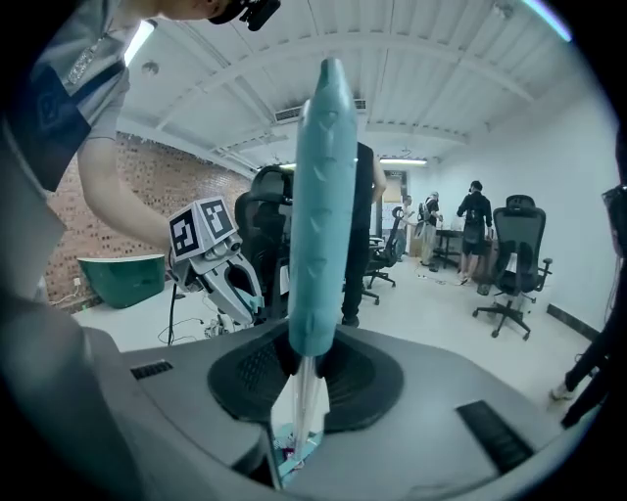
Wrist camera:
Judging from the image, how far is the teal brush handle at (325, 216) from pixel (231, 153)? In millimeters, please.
Straight line: 3976mm.
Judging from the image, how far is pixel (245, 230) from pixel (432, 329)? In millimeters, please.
Straight line: 1610mm.
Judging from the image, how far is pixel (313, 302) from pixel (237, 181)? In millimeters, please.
Straight line: 4612mm.
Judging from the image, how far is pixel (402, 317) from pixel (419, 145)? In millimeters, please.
Straight line: 3812mm.
